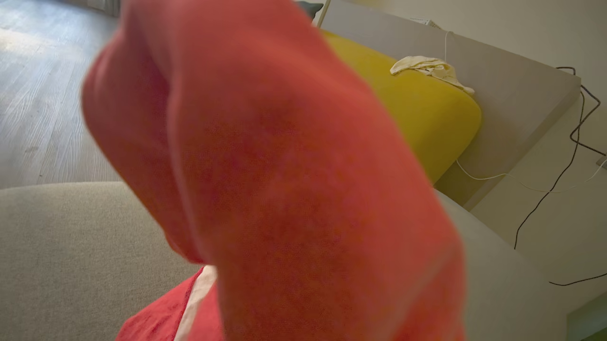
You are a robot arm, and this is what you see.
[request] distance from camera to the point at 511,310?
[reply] ~0.396 m
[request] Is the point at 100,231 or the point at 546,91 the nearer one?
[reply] the point at 100,231
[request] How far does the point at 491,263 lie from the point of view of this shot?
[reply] ~0.499 m
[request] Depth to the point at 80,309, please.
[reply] ~0.175 m
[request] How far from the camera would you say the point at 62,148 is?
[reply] ~0.752 m
